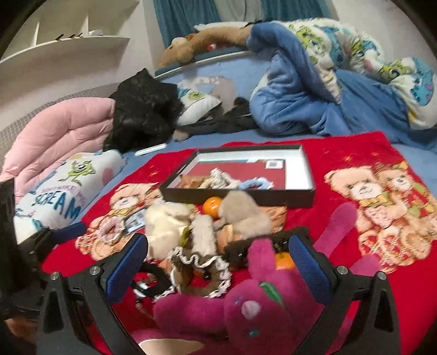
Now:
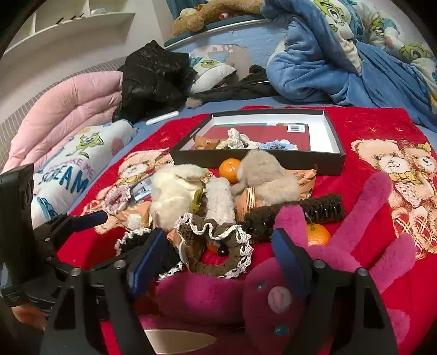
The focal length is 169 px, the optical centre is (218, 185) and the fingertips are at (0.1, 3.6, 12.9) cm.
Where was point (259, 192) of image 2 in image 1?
[237, 227]
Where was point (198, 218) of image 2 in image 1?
[187, 250]
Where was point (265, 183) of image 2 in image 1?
[241, 220]
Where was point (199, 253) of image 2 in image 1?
[188, 278]
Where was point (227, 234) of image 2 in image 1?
[209, 263]
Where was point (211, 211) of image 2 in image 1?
[196, 245]
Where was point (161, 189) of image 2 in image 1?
[154, 225]
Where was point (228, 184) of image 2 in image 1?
[210, 222]
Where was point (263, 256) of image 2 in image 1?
[240, 279]
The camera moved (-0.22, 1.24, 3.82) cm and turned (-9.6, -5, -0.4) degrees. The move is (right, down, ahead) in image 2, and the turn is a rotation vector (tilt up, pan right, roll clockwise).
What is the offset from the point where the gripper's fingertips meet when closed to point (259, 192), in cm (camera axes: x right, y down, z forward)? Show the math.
Same point in image 1: (237, 227)
Lens distortion: small
With the camera's turn undone = (237, 227) rotated by (9.6, 5, 0.4) degrees = (251, 198)
Shift in x = 251 − 259 = -8 px, too small to triangulate
Estimated depth ≈ 17.1 cm
Right of the camera ≈ 4.3 cm
Down from the camera ≈ 0.7 cm
From the fingertips = (right, down, depth) − fingertips = (4.3, 0.7, 17.1) − (0.1, 3.6, 12.9) = (4.2, -2.9, 4.2) cm
Between the fingers? no
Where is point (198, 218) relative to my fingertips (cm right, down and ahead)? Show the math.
Same point in image 1: (187, 250)
Lens distortion: small
With the camera's turn undone = (187, 250) rotated by (9.6, 5, 0.4) degrees = (203, 218)
Shift in x = 203 − 198 = 5 px, too small to triangulate
Estimated depth ≈ 12.8 cm
Right of the camera = (x − centre x) × depth / focal length = (198 − 218) × 12.8 / 169 = -1.5 cm
Down from the camera = (y − centre y) × depth / focal length = (218 − 185) × 12.8 / 169 = 2.5 cm
From the fingertips = (right, down, depth) − fingertips = (-1.5, 2.5, 12.8) − (0.1, 3.6, 12.9) = (-1.6, -1.1, -0.1) cm
Between the fingers? maybe
